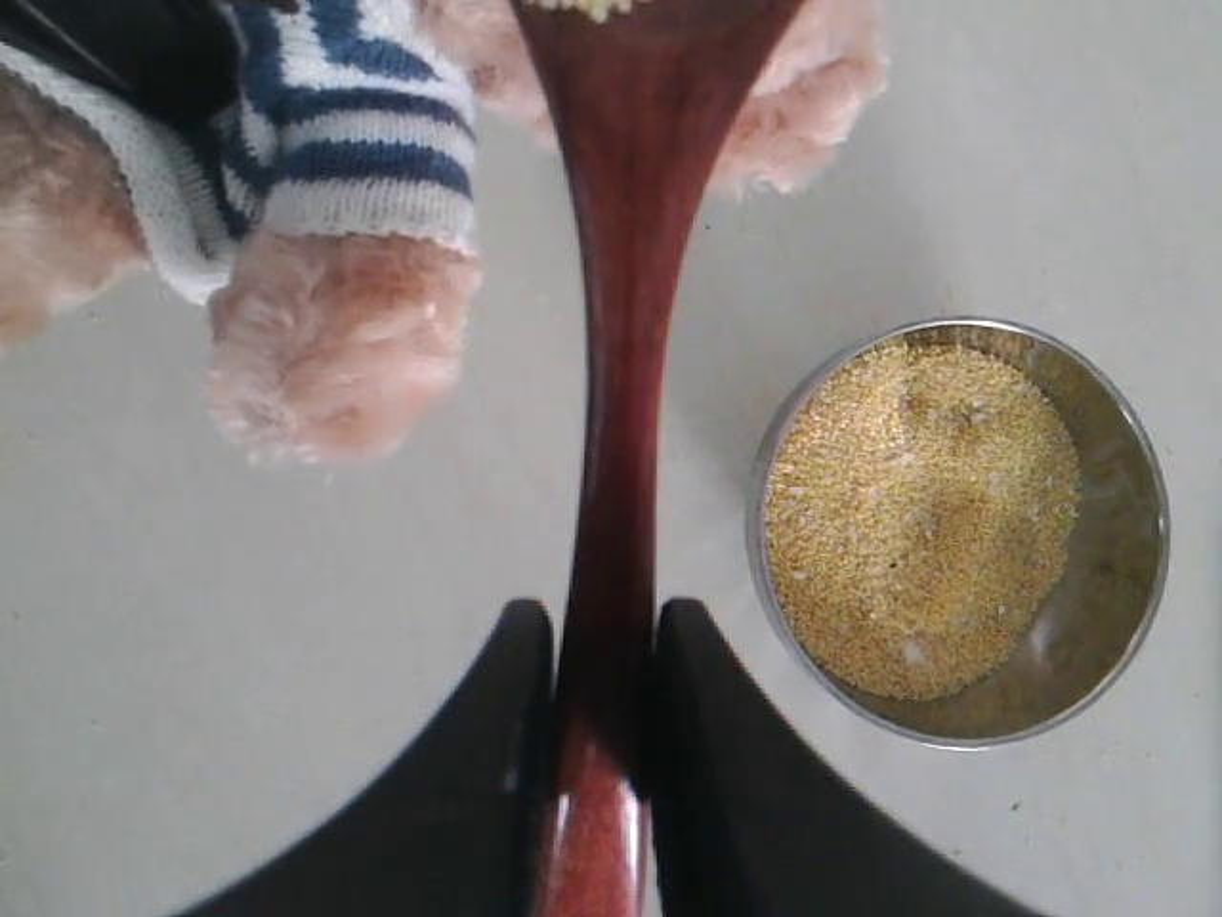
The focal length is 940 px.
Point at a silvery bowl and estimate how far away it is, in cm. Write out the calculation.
Location: (1127, 612)
Edges: (763, 604), (1158, 462)
Span in the image = sqrt((1158 - 763)**2 + (604 - 462)**2) = 420 px
True span ~ 13.9 cm
Distance = focal length * true span / span in the image = 940 * 13.9 / 420 = 31.1 cm
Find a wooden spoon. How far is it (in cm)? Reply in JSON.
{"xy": [621, 344], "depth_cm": 11.1}
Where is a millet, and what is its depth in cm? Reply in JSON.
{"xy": [927, 505], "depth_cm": 33.2}
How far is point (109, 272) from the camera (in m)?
0.203
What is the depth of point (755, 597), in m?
0.359
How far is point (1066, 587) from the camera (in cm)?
33.2
